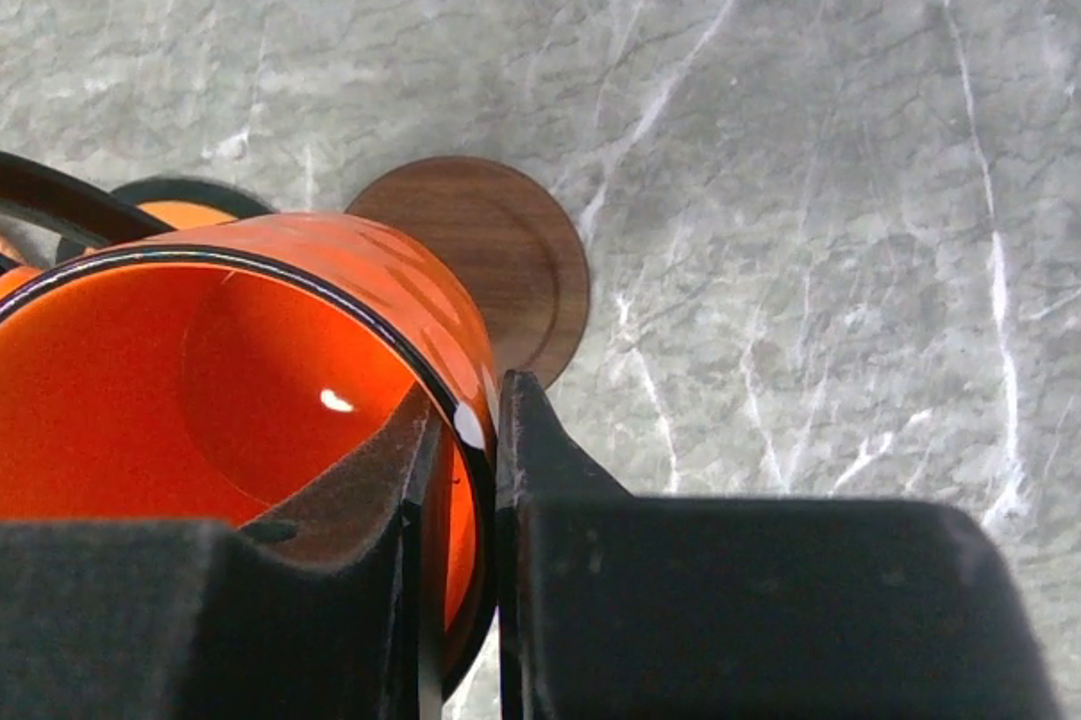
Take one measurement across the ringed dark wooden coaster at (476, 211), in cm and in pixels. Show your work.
Actual span ≈ 8.1 cm
Opposite edges: (411, 162), (578, 341)
Span in the image = √((578 - 411)² + (341 - 162)²) = 245 px
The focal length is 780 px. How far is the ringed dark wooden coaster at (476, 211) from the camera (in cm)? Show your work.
Depth = focal length × actual span / span in the image = 780 × 8.1 / 245 = 25.8 cm
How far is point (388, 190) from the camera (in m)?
0.256
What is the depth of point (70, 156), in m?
0.258
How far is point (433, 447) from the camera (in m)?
0.106
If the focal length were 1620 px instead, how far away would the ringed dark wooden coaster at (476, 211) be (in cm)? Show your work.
Depth = focal length × actual span / span in the image = 1620 × 8.1 / 245 = 53.6 cm
